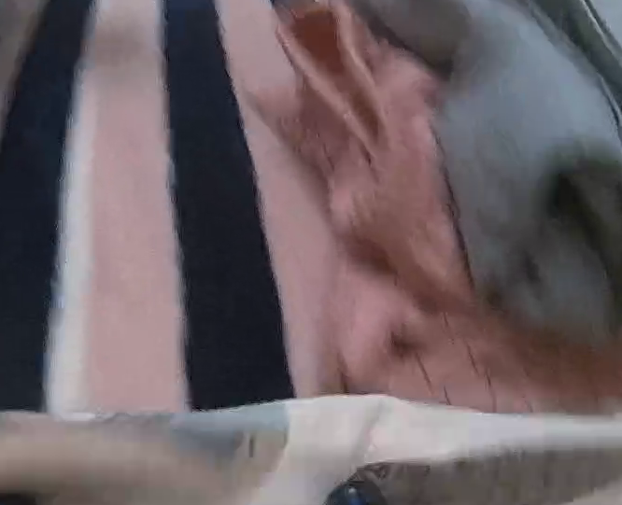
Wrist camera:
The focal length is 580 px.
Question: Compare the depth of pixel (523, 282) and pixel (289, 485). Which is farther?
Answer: Between pixel (289, 485) and pixel (523, 282), the one that lies farther from the camera is pixel (523, 282).

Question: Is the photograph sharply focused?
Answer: No, the photograph is noticeably blurry and lacks fine detail.

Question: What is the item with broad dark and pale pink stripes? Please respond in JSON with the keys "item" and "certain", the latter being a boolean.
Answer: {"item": "striped fabric", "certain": false}

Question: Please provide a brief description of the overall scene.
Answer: The photograph is a blurry close view of what appears to be several pieces of soft material. A surface with dark and pale pink stripes occupies the left, while crumpled pinkish-orange material and a grey mass lie to the right. A pale, whitish band runs across the lower part of the view.

